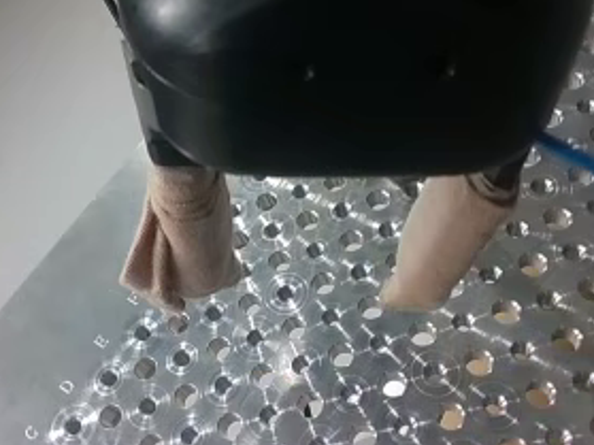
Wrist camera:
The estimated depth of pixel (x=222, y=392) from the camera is twenty-two centimetres.
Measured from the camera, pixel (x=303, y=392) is twenty-two centimetres away.
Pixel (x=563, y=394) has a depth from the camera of twenty centimetres.
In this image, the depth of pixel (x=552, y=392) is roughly twenty centimetres.
